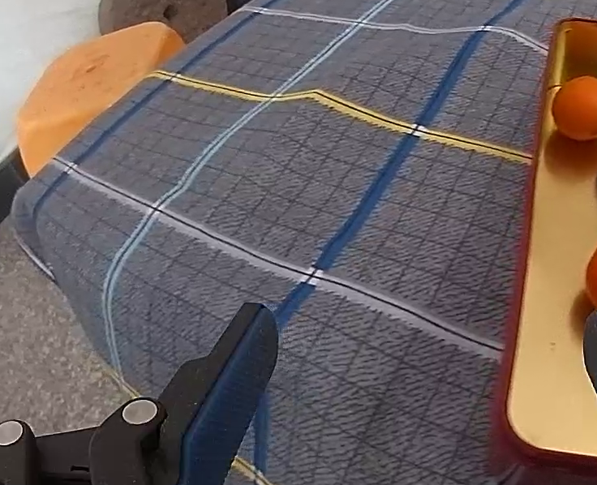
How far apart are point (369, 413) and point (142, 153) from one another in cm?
21.8

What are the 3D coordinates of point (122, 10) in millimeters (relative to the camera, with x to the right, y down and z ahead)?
(-579, -667, 1346)

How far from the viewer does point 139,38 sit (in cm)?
83.2

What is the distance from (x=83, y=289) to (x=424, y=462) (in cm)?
20.0

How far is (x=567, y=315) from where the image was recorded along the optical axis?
17.5 cm

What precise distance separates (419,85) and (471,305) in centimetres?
15.2

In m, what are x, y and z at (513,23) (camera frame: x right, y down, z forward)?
(0.145, -0.153, 0.299)

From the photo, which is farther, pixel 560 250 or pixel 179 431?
pixel 560 250

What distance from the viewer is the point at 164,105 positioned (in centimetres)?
34.3

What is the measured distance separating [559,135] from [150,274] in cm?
22.5

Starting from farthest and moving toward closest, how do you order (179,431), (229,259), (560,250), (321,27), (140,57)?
1. (140,57)
2. (321,27)
3. (229,259)
4. (560,250)
5. (179,431)

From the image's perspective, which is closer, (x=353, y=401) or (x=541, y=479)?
(x=541, y=479)

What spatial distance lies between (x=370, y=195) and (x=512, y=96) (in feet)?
0.36

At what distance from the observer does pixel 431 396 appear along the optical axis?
17.2 centimetres

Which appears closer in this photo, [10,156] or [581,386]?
[581,386]

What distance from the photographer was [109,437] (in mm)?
78

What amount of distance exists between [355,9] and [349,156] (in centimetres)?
18.6

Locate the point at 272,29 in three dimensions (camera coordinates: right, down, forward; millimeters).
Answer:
(-27, -171, 382)

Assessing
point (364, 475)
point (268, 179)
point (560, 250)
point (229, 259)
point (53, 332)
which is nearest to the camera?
point (364, 475)

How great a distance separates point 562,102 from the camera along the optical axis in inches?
8.53

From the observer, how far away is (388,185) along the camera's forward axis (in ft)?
0.80

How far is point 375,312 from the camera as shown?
196 mm

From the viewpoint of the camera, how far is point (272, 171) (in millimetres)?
267
